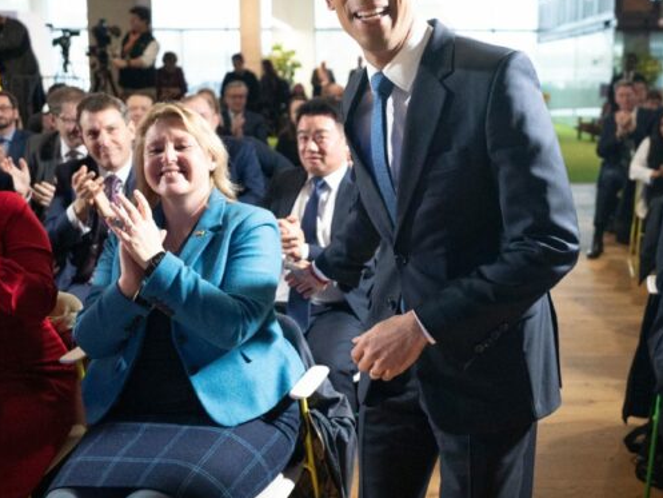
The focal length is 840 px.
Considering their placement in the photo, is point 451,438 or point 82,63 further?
point 82,63

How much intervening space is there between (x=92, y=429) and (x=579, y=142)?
2002cm

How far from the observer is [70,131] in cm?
465

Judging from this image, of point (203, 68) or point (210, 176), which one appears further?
point (203, 68)

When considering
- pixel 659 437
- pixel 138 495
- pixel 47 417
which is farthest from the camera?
pixel 659 437

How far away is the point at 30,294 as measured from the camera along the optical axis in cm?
217

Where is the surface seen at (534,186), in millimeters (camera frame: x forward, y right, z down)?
(1359, 320, -100)

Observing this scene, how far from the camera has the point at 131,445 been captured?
1984mm

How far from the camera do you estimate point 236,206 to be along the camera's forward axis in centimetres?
227

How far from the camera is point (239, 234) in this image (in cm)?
219

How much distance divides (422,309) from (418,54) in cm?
46

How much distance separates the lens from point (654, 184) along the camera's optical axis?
21.5 ft

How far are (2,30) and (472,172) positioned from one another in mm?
8190

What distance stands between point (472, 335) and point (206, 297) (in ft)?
2.45

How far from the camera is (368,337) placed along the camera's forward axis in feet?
4.67

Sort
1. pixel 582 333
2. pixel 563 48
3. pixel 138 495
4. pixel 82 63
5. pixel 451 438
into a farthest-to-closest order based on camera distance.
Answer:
pixel 563 48 > pixel 82 63 > pixel 582 333 > pixel 138 495 > pixel 451 438

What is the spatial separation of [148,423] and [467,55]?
47.7 inches

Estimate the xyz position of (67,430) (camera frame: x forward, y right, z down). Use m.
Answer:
(2.27, -0.73, 0.50)

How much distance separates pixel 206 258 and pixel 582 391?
2.66 metres

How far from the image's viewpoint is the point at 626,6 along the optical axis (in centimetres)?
1785

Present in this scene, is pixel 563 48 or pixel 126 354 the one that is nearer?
pixel 126 354

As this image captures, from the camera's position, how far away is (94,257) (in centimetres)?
362

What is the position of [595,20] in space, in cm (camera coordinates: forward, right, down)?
(2039, 627, -545)
